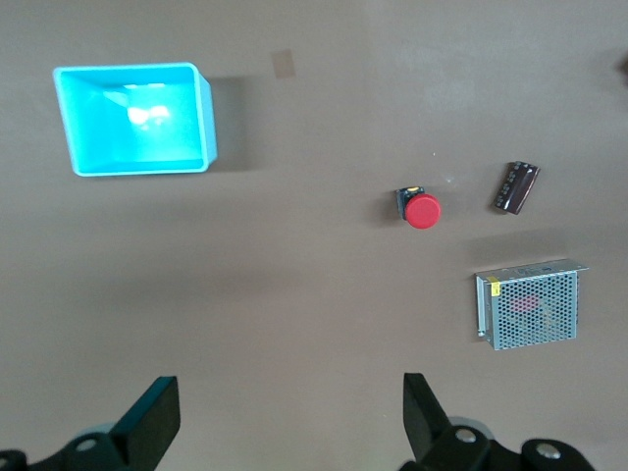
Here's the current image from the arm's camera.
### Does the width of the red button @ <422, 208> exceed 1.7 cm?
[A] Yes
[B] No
A

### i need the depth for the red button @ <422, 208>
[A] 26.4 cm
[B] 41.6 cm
B

